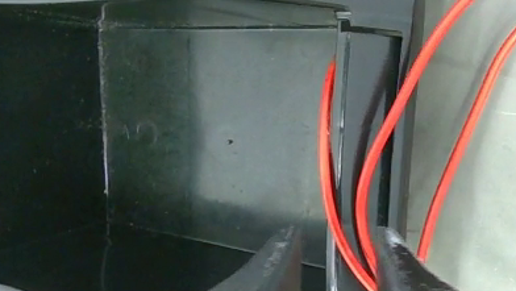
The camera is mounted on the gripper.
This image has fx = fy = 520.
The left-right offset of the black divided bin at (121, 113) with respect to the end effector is 11 cm left.
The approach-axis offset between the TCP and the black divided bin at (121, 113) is 11 cm.
